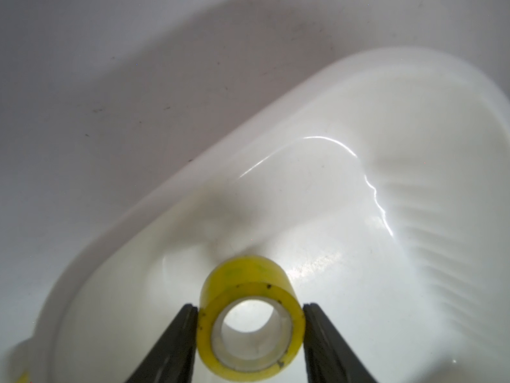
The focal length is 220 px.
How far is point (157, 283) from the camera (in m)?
0.121
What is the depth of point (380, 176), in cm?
12.1
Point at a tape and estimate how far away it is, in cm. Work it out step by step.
Pixel: (245, 356)
Edge pixels: (198, 314), (305, 323)
Apparent span = √((305 - 198)² + (323 - 314)²) = 107 px
Physical span ≈ 4.0 cm
Distance = focal length × physical span / apparent span = 220 × 4.0 / 107 = 8.2 cm
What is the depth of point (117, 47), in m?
0.106
